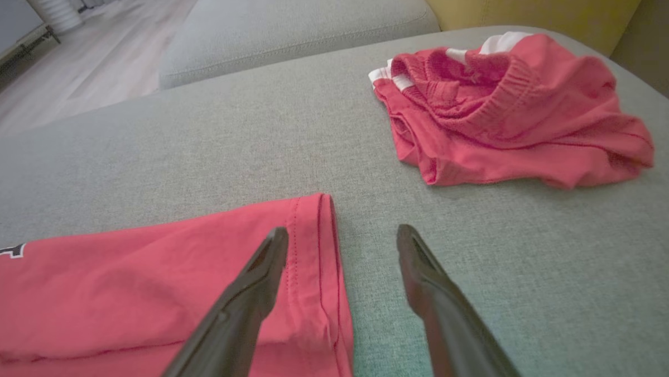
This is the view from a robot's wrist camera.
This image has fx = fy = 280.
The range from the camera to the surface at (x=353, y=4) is 52.0 cm.
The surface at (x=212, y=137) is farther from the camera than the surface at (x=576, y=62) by 8.1 cm.
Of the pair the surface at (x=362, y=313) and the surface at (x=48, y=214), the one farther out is the surface at (x=48, y=214).
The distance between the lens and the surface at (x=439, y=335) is 6.7 cm.
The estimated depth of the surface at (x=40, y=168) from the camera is 27.7 cm.
